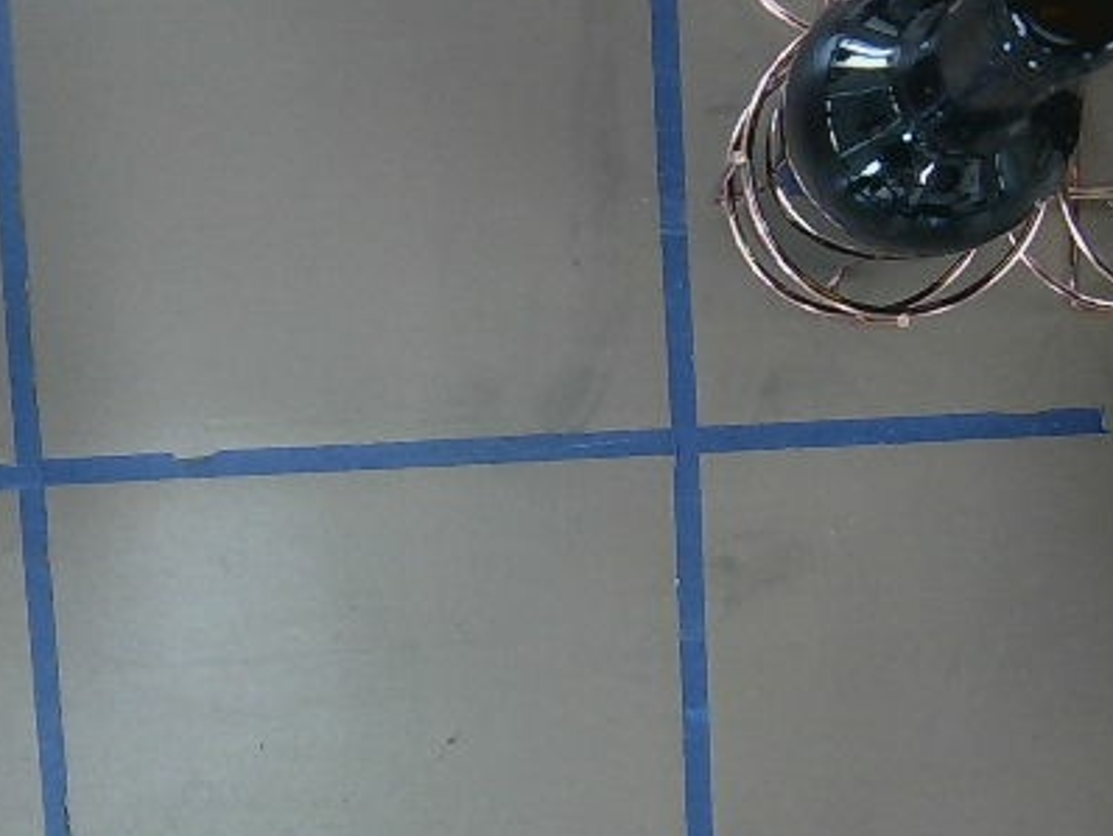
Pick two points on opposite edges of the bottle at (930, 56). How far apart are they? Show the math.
Physical size ≈ 6.6 cm
Endpoints: (832, 6), (1079, 132)
Size in the image = √((1079 - 832)² + (132 - 6)²) = 277 px
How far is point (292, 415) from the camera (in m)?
0.479
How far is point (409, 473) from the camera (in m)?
0.480
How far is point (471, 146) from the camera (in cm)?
47.0
